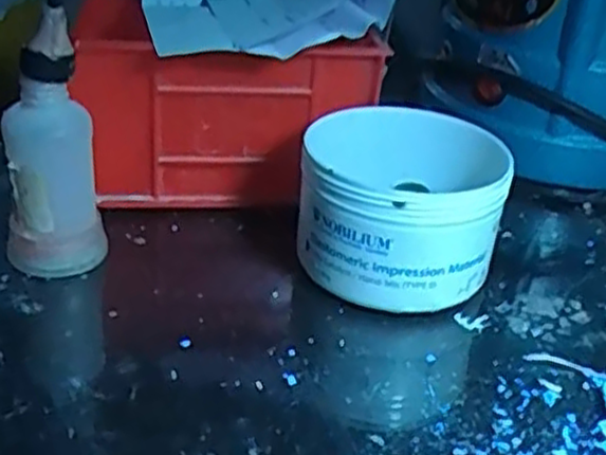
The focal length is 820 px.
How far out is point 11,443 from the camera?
0.916 feet

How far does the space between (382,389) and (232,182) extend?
148 millimetres

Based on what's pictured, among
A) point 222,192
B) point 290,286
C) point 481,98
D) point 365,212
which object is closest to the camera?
point 365,212

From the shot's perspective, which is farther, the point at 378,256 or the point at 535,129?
the point at 535,129

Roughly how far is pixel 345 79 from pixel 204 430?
0.19m

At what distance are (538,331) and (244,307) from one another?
0.421 ft

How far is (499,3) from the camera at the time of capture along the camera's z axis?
0.46m

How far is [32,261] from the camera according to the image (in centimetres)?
36.3

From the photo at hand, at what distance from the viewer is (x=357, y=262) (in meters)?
0.35

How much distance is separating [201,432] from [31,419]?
0.06m

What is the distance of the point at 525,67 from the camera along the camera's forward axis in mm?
451

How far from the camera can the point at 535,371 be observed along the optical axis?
13.07 inches

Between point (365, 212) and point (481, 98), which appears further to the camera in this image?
point (481, 98)

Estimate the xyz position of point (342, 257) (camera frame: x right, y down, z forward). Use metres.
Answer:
(0.017, 0.013, 0.351)

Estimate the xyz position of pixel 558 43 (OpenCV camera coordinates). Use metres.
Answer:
(0.136, -0.098, 0.437)

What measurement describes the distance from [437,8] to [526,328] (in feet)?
0.82

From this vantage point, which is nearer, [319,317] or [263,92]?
[319,317]

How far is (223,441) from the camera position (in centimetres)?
28.8

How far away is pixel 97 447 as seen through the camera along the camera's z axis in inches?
11.04

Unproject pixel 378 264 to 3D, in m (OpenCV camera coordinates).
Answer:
(0.032, 0.015, 0.344)

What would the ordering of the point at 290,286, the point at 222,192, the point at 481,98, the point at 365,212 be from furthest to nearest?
1. the point at 481,98
2. the point at 222,192
3. the point at 290,286
4. the point at 365,212

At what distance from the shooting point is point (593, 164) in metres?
0.46

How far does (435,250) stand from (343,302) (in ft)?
0.16
